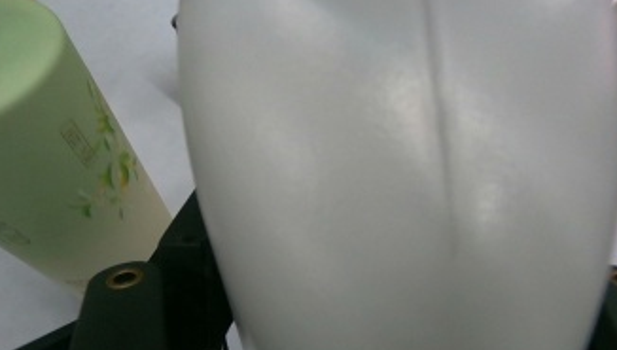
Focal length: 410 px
(1) Guess how far the surface at 279,250 is from the lens.
Solution: about 6.4 cm
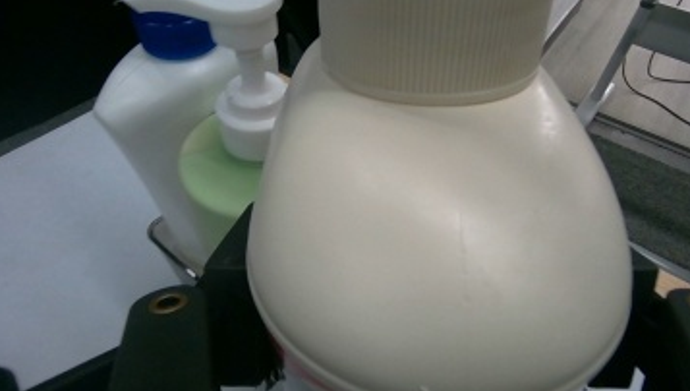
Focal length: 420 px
(2) Guess how far the cream bottle @ 433,256 is from the lens.
Solution: about 5.6 cm
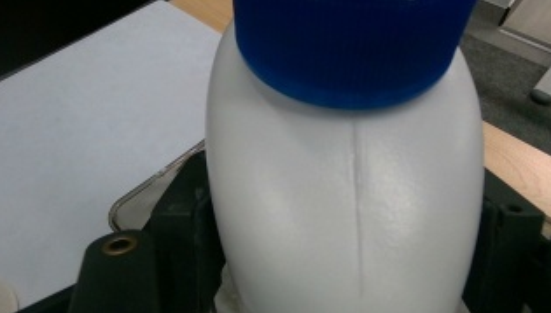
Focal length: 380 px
(3) Guess how far the white bottle @ 341,205 is from the lens.
Solution: about 6.2 cm
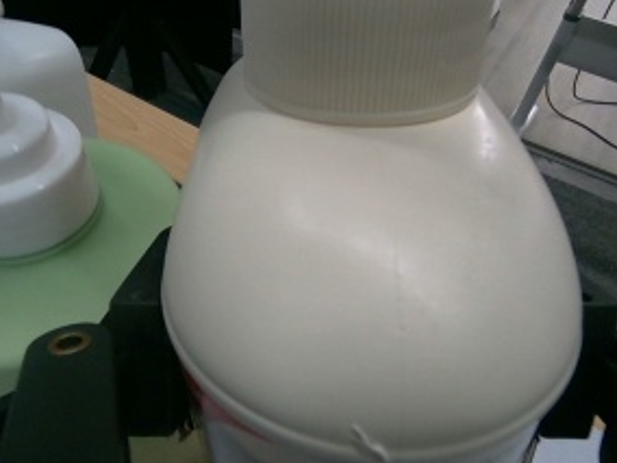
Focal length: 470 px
(4) Guess how far the surface at 116,320 is from the lens.
Solution: about 7.3 cm
